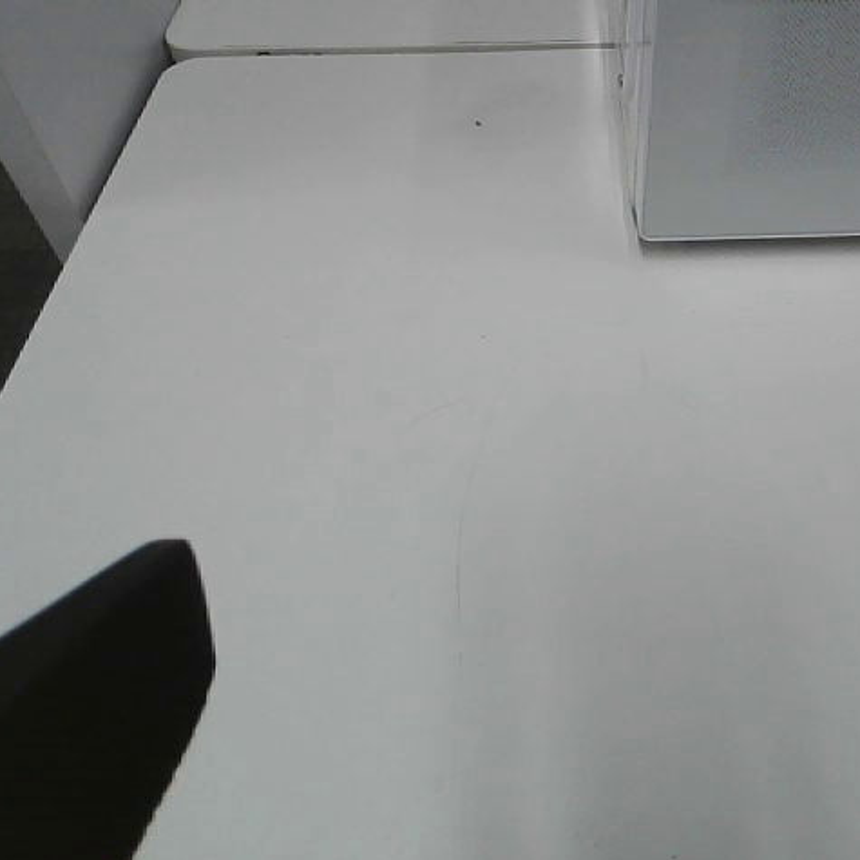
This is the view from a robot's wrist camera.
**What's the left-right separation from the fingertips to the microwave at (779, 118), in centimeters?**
11.8 cm right

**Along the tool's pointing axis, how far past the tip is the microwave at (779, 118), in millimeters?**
About 381 mm

